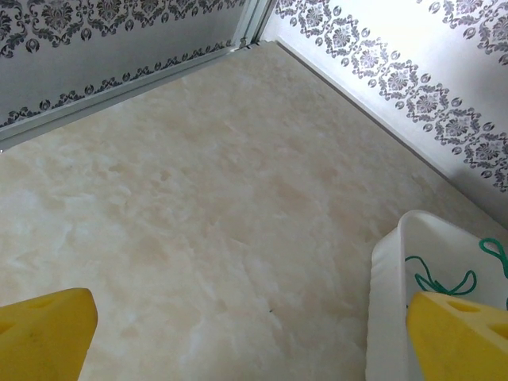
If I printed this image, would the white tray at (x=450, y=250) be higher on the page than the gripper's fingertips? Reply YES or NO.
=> YES.
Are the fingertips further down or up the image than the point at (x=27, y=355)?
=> In the image, the fingertips appear further up.
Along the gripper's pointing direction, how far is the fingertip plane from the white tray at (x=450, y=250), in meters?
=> About 0.240m, forward only.
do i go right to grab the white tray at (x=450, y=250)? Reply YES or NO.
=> YES
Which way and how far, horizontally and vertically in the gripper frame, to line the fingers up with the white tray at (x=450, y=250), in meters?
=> You'd move 0.243m to the right and 0.156m down.
